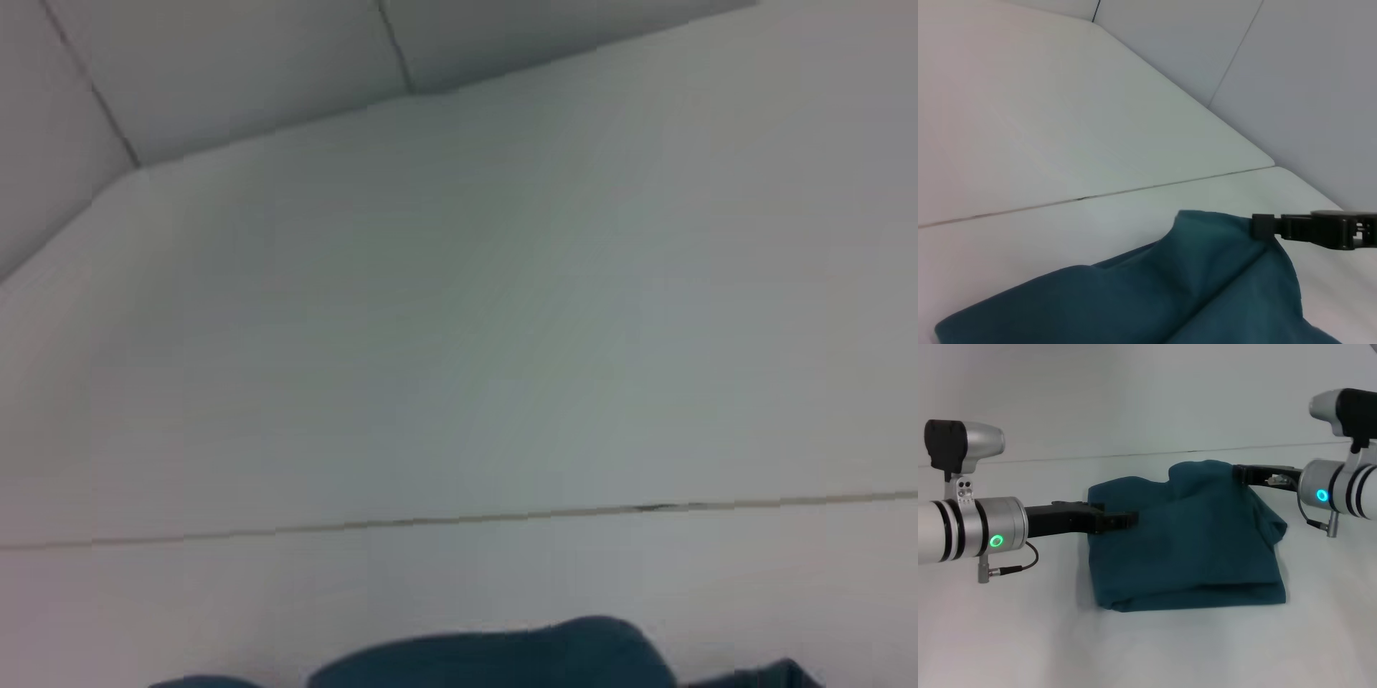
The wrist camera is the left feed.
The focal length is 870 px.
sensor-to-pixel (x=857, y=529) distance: 299mm.
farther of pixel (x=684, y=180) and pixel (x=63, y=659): Pixel (x=684, y=180).
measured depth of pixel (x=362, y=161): 792mm.
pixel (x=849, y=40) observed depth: 623mm.
